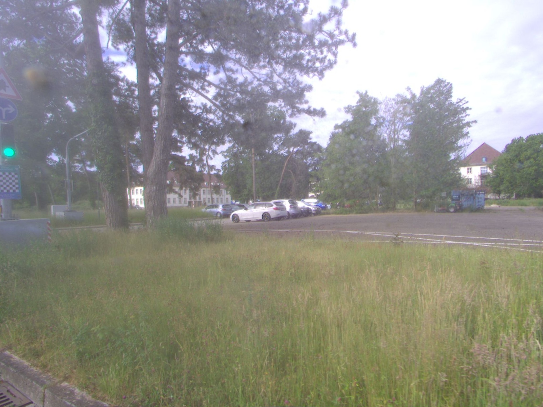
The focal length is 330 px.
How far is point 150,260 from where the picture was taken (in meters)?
6.84

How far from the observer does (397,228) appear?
13187 millimetres

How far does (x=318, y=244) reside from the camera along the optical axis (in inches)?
331

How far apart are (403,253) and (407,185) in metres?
26.7

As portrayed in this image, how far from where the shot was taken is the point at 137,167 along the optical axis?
78132mm

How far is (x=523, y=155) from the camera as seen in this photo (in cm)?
6143

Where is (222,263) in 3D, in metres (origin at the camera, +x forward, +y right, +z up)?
(6.06, -0.88, -1.05)

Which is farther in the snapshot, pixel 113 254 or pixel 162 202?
pixel 162 202

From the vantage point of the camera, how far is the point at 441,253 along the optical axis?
20.0 feet

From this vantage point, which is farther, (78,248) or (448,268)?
(78,248)

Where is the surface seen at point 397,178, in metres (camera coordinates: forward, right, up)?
(25.57, 9.79, 1.85)

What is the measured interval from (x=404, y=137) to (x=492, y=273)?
2836 cm

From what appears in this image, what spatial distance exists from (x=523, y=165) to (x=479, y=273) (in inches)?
2891

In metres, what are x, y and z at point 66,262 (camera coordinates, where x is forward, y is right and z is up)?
(6.44, -3.86, -1.08)

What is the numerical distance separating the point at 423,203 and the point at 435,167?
3.14 m

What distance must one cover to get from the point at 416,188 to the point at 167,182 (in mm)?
22203

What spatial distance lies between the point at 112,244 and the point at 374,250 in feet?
23.5

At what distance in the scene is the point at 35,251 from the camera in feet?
22.5

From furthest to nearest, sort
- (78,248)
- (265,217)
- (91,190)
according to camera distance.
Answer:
(91,190) → (265,217) → (78,248)

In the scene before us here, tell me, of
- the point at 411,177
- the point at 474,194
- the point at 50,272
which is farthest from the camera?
the point at 411,177

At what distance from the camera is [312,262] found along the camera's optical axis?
5.77 m

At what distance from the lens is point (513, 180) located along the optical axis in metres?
66.8

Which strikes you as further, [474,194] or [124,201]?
[474,194]
